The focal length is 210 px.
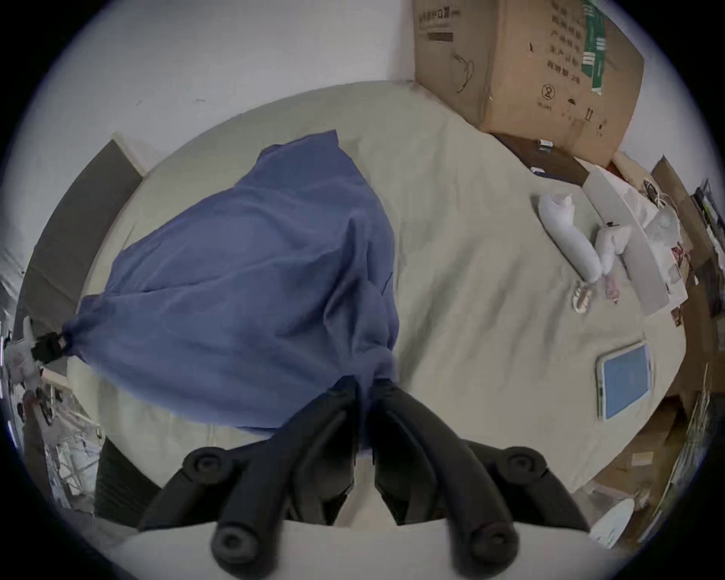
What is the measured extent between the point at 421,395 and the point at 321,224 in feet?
0.58

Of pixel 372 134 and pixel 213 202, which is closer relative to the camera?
pixel 213 202

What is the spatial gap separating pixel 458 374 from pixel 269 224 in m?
0.23

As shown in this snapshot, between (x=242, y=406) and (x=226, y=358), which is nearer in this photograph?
(x=242, y=406)

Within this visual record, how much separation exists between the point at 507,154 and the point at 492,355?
35.3 centimetres

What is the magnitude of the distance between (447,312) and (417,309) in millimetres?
26

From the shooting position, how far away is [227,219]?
0.23 metres

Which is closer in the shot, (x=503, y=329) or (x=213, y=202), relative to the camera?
(x=503, y=329)

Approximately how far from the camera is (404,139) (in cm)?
29.8

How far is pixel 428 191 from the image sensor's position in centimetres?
23.3

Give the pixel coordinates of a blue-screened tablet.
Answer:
[624,378]

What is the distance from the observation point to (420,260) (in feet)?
0.63

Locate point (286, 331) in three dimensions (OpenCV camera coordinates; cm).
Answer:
(-6.4, 3.5, 17.2)

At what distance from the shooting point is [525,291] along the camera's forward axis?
0.555 feet

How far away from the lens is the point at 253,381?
0.516 feet

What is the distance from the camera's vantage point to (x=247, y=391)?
6.04 inches

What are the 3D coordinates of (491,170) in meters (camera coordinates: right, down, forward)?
(0.191, -0.178, 0.249)

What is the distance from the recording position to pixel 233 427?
0.479ft
